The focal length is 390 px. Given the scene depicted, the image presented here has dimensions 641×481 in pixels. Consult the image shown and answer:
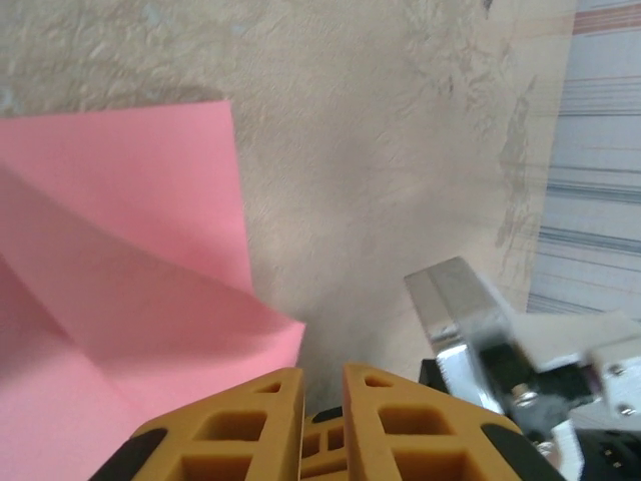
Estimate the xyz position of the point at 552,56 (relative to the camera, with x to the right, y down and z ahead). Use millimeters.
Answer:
(262, -201, 428)

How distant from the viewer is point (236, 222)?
0.129 meters

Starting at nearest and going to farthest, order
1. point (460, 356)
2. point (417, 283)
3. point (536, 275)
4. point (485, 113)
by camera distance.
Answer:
point (460, 356), point (417, 283), point (485, 113), point (536, 275)

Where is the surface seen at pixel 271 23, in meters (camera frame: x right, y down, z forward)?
(-0.014, -0.069, 0.124)

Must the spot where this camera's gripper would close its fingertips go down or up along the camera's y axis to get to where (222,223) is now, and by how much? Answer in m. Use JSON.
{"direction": "up", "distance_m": 0.039}

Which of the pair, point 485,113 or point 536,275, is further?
point 536,275

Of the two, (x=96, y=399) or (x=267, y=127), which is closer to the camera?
(x=96, y=399)

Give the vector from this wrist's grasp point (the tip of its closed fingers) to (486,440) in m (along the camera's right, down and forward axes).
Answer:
(0.025, -0.003, -0.035)

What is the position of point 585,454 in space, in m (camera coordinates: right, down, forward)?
(0.104, 0.084, 0.149)

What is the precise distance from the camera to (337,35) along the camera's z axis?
149mm

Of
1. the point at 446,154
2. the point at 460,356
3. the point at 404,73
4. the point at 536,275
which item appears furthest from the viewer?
the point at 536,275

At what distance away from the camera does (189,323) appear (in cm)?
12.2

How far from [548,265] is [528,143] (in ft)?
0.898

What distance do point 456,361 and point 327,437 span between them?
7.8cm

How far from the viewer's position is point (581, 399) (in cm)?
11.5

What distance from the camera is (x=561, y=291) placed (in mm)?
606

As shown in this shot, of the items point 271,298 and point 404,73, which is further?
point 404,73

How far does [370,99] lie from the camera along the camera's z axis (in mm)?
174

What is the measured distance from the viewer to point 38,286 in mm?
88

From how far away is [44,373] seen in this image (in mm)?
92

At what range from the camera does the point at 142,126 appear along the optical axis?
9.9 cm

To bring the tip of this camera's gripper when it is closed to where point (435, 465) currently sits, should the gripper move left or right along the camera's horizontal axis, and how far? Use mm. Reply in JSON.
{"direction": "right", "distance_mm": 17}

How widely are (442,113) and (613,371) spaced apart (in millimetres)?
169

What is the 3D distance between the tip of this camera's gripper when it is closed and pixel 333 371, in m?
0.105

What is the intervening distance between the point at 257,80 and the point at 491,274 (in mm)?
348

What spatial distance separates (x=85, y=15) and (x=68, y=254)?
2.11 inches
